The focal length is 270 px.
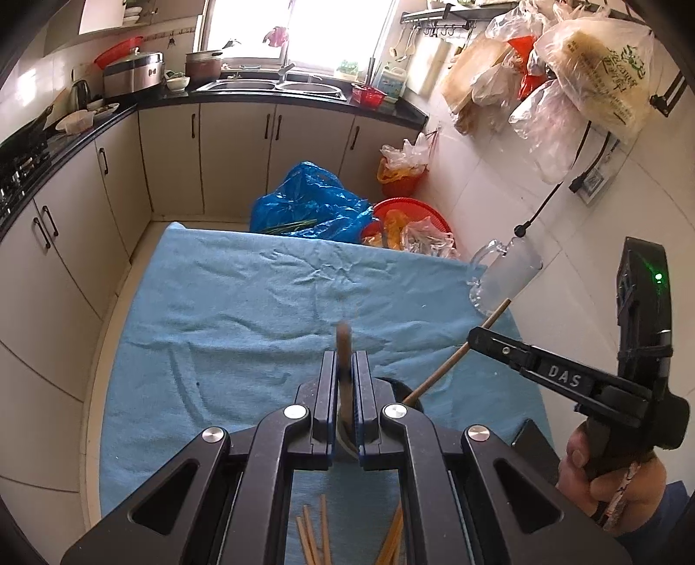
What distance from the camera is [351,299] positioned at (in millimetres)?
420

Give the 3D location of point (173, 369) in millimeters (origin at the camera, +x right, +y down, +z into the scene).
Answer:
(-216, 101, 275)

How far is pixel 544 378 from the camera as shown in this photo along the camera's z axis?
11.2 cm

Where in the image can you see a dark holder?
(415, 405)

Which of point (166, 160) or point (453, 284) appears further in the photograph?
point (166, 160)

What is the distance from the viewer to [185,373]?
27.8cm

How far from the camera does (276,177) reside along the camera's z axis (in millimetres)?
1275

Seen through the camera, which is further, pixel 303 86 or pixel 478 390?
pixel 303 86

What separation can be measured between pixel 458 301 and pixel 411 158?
2.549 ft

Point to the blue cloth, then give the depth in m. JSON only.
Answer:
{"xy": [243, 304], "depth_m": 0.364}

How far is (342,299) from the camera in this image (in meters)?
0.416

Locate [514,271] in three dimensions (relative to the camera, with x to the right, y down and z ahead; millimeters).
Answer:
(297, -31, 403)

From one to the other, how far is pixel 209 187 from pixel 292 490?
145.4 cm

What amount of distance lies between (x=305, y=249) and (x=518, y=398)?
0.472 m

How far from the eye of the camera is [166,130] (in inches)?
36.06

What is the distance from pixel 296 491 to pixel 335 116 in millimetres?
1316

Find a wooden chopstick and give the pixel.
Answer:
(343,343)

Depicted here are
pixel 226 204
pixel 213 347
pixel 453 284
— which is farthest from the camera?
pixel 226 204

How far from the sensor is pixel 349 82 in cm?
128.5

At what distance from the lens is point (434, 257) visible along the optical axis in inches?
21.52
